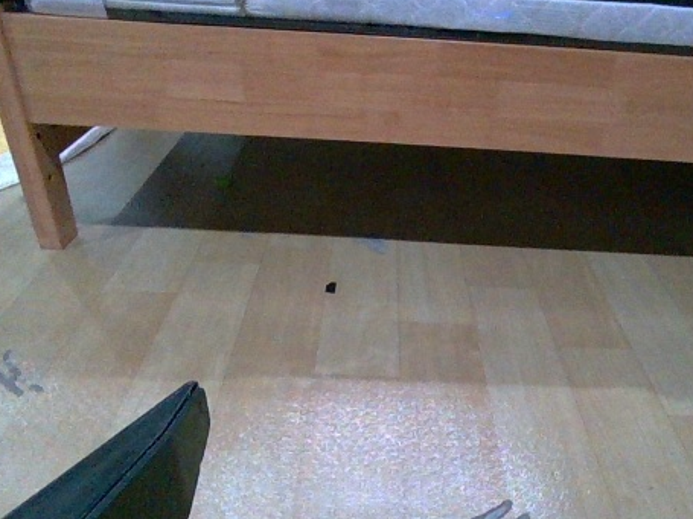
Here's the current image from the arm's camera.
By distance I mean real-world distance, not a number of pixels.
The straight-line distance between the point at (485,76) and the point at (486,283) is 0.37 m.
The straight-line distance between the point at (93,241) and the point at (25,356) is 0.34 m.
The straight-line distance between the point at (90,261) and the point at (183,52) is 0.44 m.
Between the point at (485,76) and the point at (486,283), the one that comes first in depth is the point at (485,76).
